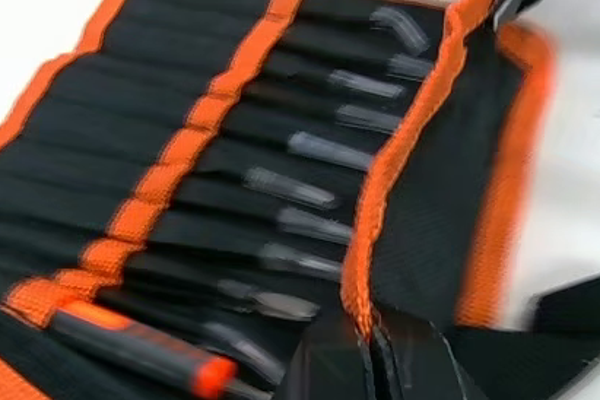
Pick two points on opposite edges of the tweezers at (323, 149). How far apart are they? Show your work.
Physical size ≈ 2.6 cm
Endpoints: (288, 140), (371, 162)
Size in the image = √((371 - 288)² + (162 - 140)²) = 86 px
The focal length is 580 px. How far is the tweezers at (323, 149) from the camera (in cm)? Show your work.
Depth = focal length · physical size / size in the image = 580 · 2.6 / 86 = 17.5 cm
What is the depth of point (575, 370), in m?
0.118
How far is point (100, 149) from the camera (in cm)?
17.2
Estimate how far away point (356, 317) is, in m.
0.089
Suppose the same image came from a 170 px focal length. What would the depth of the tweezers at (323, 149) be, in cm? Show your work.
Depth = focal length · physical size / size in the image = 170 · 2.6 / 86 = 5.1 cm
